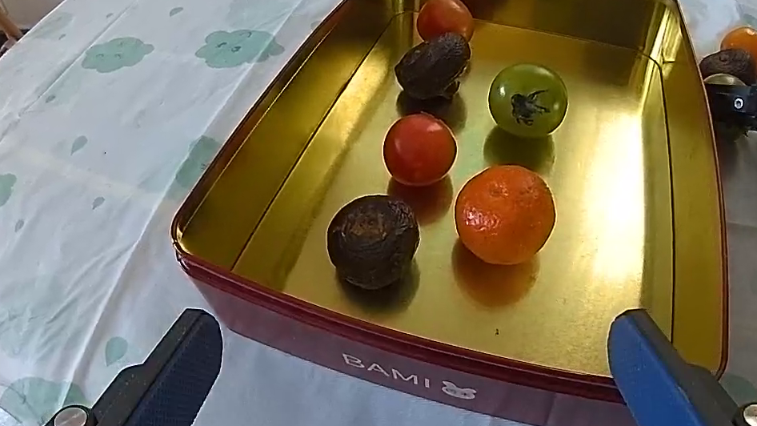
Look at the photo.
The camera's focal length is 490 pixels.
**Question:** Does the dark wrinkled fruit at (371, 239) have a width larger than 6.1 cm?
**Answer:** no

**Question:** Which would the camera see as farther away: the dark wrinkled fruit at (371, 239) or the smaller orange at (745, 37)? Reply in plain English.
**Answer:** My answer is the smaller orange.

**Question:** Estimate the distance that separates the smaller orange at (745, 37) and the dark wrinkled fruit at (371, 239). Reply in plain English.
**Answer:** Around 27.3 cm, point to point.

